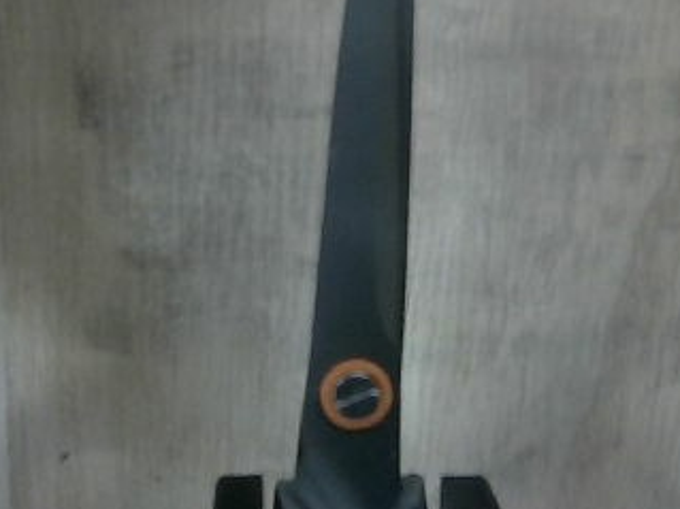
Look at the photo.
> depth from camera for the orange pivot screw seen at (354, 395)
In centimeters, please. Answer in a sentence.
Along the camera's viewing axis, the orange pivot screw seen at (354, 395) is 14.0 centimeters out.
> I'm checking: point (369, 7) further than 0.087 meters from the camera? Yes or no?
Yes
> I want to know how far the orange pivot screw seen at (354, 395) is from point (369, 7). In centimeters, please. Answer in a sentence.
A string stretched from the orange pivot screw seen at (354, 395) to point (369, 7) would measure 5.4 centimeters.
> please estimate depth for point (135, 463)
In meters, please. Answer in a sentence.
The camera is separated from point (135, 463) by 0.190 meters.
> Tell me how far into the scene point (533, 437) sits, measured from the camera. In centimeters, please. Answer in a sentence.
From where the picture was taken, point (533, 437) is about 18.6 centimeters away.
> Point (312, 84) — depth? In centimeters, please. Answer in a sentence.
Seen from the camera, point (312, 84) lies at a depth of 17.1 centimeters.
